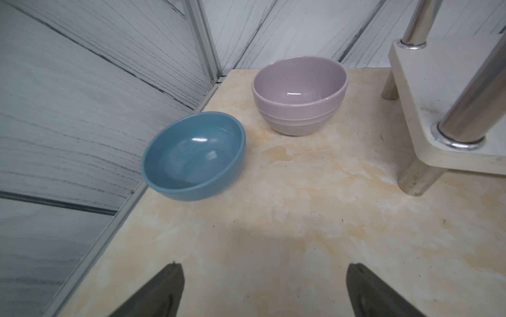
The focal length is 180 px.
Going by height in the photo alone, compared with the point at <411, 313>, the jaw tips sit higher.
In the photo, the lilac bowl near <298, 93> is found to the right of the gripper.
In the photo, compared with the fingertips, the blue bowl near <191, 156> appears higher.
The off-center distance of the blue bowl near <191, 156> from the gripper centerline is 0.088 m left.
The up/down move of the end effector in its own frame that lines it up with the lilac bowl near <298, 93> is 0.062 m up.
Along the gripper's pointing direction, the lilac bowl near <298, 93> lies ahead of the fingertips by 0.213 m.
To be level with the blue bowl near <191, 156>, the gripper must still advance 0.150 m.
